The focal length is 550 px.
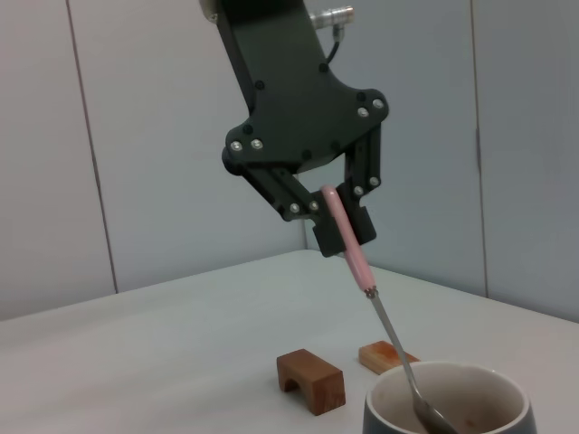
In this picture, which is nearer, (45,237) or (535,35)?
(535,35)

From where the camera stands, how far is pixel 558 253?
1.877 feet

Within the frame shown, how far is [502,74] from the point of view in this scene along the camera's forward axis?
0.585 m

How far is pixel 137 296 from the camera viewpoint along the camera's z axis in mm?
801

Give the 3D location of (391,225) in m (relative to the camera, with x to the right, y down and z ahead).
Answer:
(0.137, 0.011, 0.785)

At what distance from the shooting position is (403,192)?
74.9 cm

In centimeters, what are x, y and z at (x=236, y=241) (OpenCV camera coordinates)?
(-10.1, 4.0, 92.9)

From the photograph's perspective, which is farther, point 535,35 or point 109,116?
point 109,116

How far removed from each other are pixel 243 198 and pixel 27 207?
326 mm

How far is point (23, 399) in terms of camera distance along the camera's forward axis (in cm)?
50.9

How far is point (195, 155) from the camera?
87.9cm

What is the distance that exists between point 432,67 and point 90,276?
0.563 meters

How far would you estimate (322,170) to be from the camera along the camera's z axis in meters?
0.901

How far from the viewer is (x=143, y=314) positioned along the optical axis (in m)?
0.719

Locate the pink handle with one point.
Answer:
[349,246]

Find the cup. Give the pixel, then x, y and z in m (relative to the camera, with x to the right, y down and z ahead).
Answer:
[480, 398], at (0.097, 0.095, 0.291)

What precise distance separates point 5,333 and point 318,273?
1.391 feet

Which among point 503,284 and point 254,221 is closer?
point 503,284

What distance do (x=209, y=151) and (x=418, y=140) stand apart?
0.349 meters
